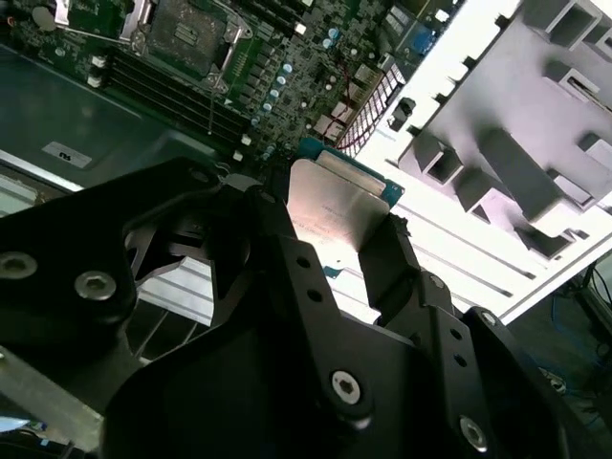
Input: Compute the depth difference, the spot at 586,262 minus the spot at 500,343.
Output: The spot at 586,262 is 38.0 cm farther back.
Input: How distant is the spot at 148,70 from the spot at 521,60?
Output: Approximately 34.4 cm.
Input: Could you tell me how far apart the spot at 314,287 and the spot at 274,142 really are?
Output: 32.6 cm or so.
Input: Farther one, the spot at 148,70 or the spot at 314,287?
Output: That's the spot at 148,70.
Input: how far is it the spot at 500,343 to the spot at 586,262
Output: It's about 49.0 cm.
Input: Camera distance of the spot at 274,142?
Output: About 38.9 cm from the camera.
